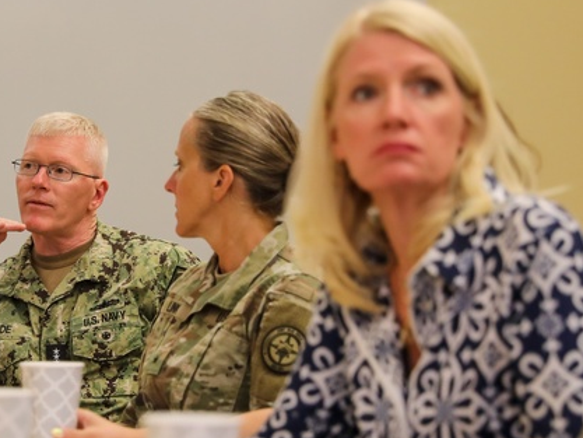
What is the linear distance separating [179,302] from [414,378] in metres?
1.16

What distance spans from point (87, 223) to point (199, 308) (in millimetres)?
1073

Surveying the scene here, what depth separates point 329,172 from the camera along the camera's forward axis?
2098mm

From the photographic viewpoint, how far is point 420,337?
1.87 m

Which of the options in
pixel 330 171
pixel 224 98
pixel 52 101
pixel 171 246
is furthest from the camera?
pixel 52 101

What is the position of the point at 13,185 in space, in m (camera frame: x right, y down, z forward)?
(-0.93, -0.11, 5.18)

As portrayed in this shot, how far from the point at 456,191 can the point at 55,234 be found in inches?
77.4

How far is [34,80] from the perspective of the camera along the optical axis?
205 inches

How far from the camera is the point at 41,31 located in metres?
5.23

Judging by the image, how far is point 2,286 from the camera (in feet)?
12.2

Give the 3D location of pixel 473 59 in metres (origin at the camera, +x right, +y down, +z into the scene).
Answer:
(0.22, -0.20, 1.94)

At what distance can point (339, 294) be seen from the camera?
197 centimetres

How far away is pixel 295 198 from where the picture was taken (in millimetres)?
2168

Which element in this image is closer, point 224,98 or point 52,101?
point 224,98

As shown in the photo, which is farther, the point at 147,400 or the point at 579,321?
the point at 147,400

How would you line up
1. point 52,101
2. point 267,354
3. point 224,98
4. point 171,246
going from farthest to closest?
point 52,101 → point 171,246 → point 224,98 → point 267,354

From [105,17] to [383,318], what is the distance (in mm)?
3498

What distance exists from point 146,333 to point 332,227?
164cm

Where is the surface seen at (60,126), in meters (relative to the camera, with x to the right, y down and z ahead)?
(-0.57, -0.23, 3.87)

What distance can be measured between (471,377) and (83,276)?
1998 mm

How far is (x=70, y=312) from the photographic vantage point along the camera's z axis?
365cm

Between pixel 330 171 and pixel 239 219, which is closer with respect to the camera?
pixel 330 171

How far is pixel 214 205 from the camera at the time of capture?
2.97 meters
